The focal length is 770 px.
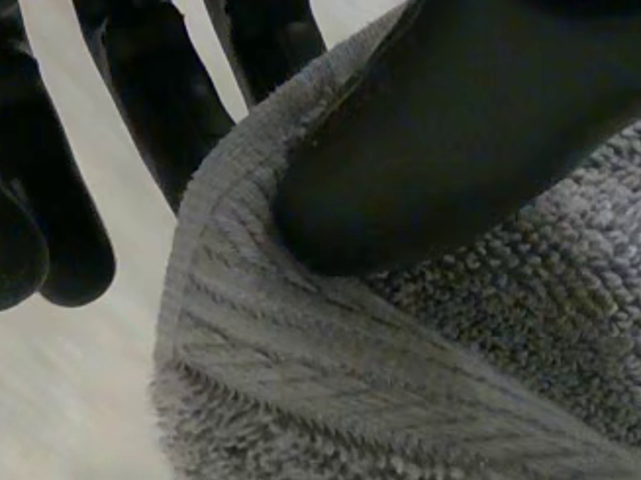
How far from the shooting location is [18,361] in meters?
0.555

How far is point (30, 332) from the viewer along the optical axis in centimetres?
56.0

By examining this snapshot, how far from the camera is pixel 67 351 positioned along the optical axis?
57.2 cm

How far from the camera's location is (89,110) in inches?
23.22

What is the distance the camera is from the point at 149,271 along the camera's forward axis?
1.981 ft

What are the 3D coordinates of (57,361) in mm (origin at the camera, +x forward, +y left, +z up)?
(567, 202, -93)

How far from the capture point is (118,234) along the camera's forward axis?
595mm

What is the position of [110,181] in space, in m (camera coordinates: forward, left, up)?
(0.594, 0.165, 0.047)

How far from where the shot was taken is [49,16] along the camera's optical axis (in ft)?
1.905

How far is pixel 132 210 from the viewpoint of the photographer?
600 millimetres

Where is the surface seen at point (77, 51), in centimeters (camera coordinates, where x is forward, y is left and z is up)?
(58.8, 18.8, 14.6)

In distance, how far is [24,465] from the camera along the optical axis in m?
0.552
